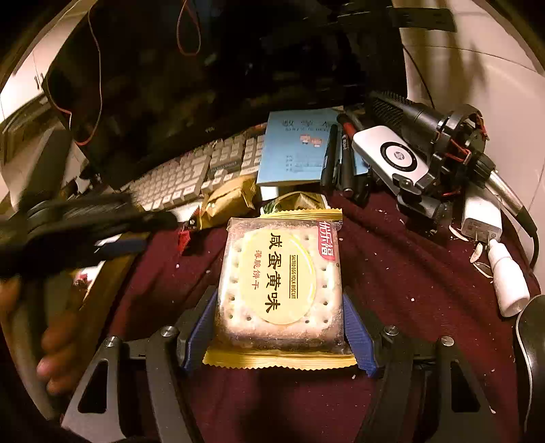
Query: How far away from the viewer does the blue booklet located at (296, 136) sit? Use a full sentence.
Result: The distance between the lens and the blue booklet located at (296, 136) is 10.4 in.
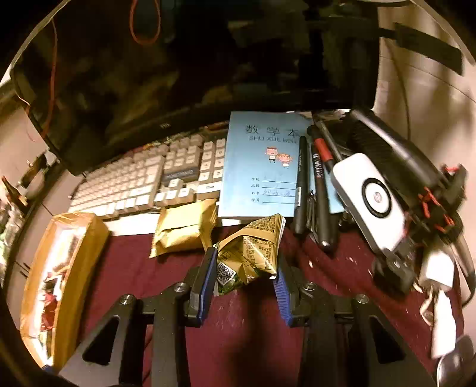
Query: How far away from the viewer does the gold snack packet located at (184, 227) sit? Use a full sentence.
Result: The distance between the lens and the gold snack packet located at (184, 227) is 6.7 in.
